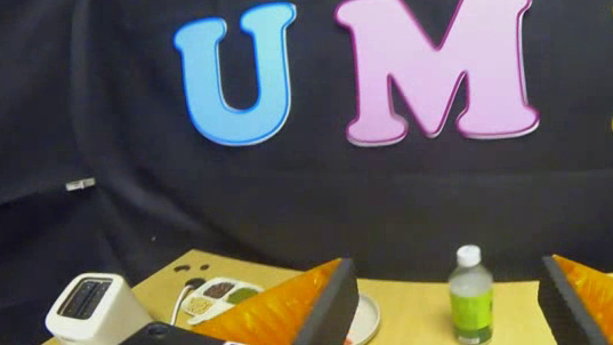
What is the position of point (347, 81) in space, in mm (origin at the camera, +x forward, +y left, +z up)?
(683, -73, 193)

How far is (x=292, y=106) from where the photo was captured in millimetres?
749

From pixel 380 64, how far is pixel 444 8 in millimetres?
166

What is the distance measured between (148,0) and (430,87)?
791 millimetres

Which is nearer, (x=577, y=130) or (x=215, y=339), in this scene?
(x=215, y=339)

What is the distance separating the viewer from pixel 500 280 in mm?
691

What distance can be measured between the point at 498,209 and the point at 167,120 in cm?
82.0

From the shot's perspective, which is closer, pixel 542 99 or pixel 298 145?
pixel 542 99

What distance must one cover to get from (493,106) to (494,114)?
0.017 m

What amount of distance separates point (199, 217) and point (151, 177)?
0.661 ft

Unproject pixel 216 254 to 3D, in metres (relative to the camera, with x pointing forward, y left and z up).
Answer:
(1.048, 0.275, -0.267)

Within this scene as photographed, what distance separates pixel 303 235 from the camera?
84.9cm

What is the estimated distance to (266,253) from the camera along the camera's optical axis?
92.7 cm

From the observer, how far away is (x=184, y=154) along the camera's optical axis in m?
0.946

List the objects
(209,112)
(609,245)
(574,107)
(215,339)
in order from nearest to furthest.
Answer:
(215,339), (574,107), (609,245), (209,112)

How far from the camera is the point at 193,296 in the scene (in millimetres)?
769

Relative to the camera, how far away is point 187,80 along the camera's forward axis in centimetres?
85.4

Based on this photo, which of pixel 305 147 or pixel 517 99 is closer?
pixel 517 99

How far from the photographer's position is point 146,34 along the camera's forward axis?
0.885 metres

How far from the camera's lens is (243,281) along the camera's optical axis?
84.6 centimetres

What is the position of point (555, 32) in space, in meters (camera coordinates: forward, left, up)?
(0.501, -0.420, 0.280)

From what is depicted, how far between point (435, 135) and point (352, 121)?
16.1cm

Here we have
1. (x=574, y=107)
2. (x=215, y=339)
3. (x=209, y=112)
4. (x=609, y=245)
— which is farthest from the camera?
(x=209, y=112)
